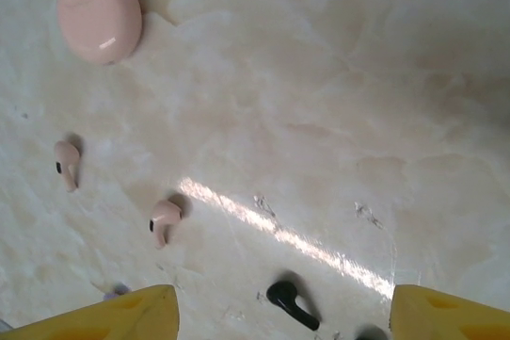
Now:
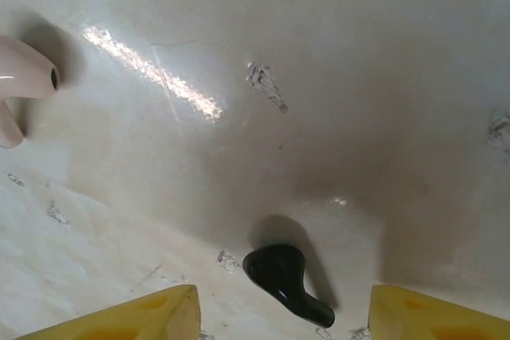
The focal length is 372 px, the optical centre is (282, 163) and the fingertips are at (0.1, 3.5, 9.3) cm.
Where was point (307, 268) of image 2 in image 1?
[301, 296]
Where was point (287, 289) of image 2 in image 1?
[287, 304]
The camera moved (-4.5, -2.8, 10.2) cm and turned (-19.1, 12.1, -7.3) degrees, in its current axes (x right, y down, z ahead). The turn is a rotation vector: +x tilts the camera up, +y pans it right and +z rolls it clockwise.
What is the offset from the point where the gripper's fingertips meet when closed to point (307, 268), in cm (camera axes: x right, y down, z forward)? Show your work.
Same point in image 1: (301, 296)
Lens distortion: small
Corrected for the turn = (301, 296) rotated by (19.1, -12.1, 7.3) degrees = (214, 164)
Shift in y = 164 - 268 = -104 px
Pixels from centre = 164 - 163 = 1 px
Depth = (focal length * move down - pixels from centre * move ahead) / shift = (372 * (-2.8) - 1 * 10.2) / (-104) = (-1041.6 - 10.2) / (-104) = -1051.8 / (-104) = 10.1 cm
Right of the camera = (x - centre x) * depth / focal length = (307 - 282) * 10.1 / 372 = 0.7 cm
Down from the camera = (y - centre y) * depth / focal length = (268 - 163) * 10.1 / 372 = 2.9 cm
From the fingertips = (right, down, depth) - fingertips = (0.7, 2.9, 10.1) - (0.1, 3.5, 9.3) = (0.6, -0.6, 0.8) cm
Between the fingers? maybe
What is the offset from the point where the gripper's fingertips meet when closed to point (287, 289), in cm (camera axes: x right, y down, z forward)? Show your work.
Same point in image 1: (287, 304)
Lens distortion: small
Corrected for the turn = (287, 304) rotated by (19.1, -12.1, 7.3) degrees = (200, 170)
Shift in y = 170 - 289 = -119 px
Pixels from centre = 170 - 163 = 7 px
Depth = (focal length * move down - pixels from centre * move ahead) / shift = (372 * (-2.8) - 7 * 10.2) / (-119) = (-1041.6 - 71.4) / (-119) = -1113 / (-119) = 9.4 cm
Right of the camera = (x - centre x) * depth / focal length = (287 - 282) * 9.4 / 372 = 0.1 cm
Down from the camera = (y - centre y) * depth / focal length = (289 - 163) * 9.4 / 372 = 3.2 cm
From the fingertips = (right, down, depth) - fingertips = (0.1, 3.2, 9.4) - (0.1, 3.5, 9.3) = (0.0, -0.3, 0.1) cm
Between the fingers? yes
